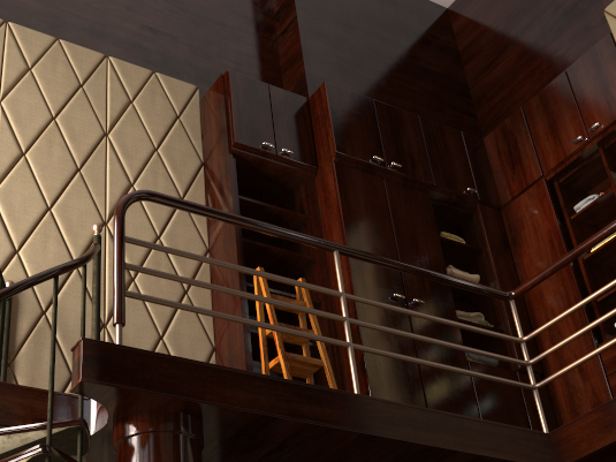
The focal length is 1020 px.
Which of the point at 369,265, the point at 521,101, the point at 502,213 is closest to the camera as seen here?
the point at 369,265

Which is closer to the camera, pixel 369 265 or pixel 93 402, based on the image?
pixel 93 402

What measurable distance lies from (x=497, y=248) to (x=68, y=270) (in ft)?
10.3

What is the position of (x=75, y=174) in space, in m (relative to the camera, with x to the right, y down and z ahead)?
(-1.20, -0.29, 5.19)

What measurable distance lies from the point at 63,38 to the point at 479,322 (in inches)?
112

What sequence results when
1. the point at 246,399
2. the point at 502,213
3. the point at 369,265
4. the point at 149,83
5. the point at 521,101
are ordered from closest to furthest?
the point at 246,399, the point at 369,265, the point at 149,83, the point at 502,213, the point at 521,101

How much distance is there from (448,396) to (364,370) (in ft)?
1.68

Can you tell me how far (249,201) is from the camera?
18.0 feet

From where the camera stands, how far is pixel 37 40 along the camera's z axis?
552cm

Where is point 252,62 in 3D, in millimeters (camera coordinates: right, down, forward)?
(-357, -1087, 6553)

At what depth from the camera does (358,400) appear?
4016mm

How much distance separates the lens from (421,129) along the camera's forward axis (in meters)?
6.30

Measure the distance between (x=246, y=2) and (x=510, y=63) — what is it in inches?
73.4

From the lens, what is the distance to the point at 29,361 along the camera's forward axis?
447 centimetres

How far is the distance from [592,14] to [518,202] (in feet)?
4.43

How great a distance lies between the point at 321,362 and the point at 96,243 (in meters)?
1.24

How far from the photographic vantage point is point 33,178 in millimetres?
5013

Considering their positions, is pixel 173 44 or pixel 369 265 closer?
pixel 369 265

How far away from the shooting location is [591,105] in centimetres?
592

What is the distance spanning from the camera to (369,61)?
270 inches

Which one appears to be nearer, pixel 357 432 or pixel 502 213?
pixel 357 432

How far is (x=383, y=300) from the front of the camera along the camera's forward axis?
534cm

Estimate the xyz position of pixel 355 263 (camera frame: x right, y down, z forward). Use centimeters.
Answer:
(24, 17, 537)
